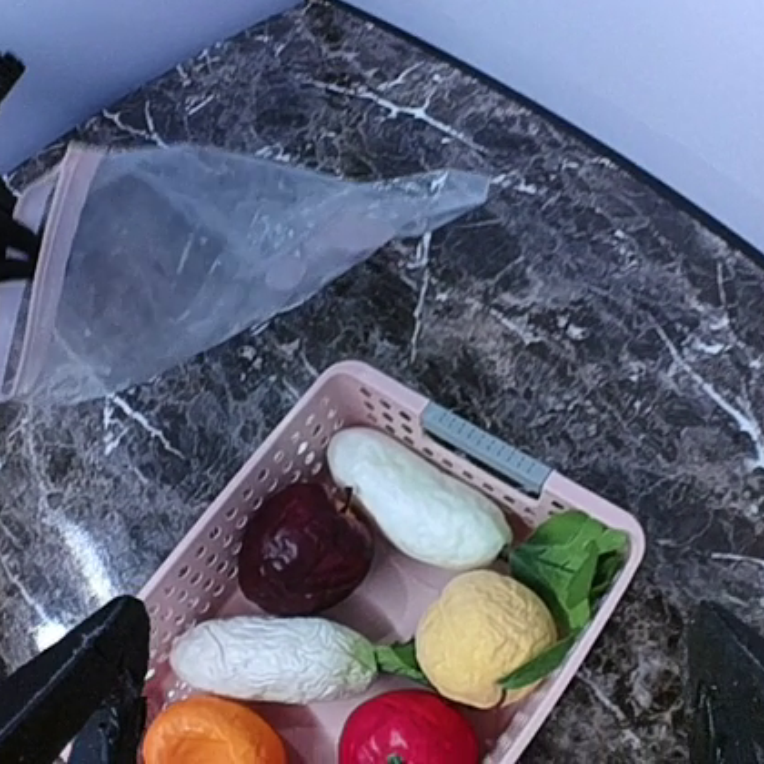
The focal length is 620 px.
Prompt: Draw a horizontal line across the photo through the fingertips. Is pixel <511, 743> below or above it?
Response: below

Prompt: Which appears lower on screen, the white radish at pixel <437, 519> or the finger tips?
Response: the finger tips

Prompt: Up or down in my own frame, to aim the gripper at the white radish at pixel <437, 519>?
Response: down

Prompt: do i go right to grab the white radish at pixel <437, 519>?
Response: yes

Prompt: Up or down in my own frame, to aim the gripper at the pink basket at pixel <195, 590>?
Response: down

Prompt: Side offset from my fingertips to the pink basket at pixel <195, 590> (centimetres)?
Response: 13.3 cm left

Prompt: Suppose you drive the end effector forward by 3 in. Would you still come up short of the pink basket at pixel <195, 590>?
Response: yes

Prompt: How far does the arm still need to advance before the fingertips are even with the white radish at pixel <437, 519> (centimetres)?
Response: about 20.0 cm

